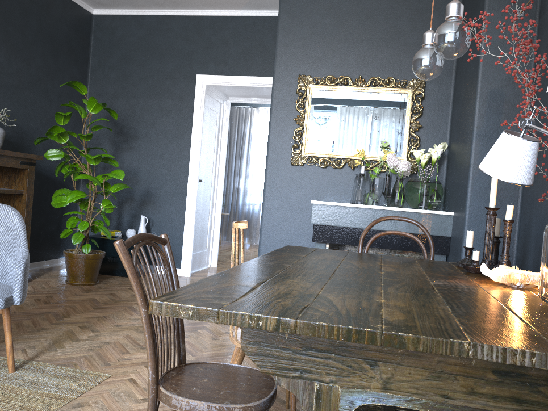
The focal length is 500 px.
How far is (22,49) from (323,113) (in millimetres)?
3008

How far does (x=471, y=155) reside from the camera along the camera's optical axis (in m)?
2.98

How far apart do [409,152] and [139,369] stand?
264cm

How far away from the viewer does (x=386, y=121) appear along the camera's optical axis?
4131 millimetres

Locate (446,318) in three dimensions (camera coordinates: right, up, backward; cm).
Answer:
(38, -25, -112)

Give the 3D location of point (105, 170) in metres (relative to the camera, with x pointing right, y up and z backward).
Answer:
(-1.98, 0.42, -5.93)

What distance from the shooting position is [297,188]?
4.30m

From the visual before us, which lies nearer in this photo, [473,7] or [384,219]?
[384,219]

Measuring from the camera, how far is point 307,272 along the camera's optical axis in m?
1.67

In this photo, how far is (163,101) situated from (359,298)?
16.2ft

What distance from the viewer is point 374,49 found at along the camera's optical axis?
13.7 feet

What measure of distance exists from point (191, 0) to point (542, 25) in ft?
12.2

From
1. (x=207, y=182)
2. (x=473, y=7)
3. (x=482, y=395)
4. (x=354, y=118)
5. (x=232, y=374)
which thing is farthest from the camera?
(x=207, y=182)

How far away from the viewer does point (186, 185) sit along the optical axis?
5.72 metres

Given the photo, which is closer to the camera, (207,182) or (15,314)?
(15,314)

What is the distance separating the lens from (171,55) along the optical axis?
227 inches

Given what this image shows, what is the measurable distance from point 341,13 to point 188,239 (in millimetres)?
2891

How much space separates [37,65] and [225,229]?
19.0 feet

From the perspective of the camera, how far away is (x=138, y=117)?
585 cm

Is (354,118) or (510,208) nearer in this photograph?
(510,208)

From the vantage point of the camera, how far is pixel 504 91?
2.94 meters

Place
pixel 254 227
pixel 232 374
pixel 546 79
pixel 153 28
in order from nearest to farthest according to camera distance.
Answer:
pixel 232 374 < pixel 546 79 < pixel 153 28 < pixel 254 227

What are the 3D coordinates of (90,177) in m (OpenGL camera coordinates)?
(-1.69, 0.26, -4.64)
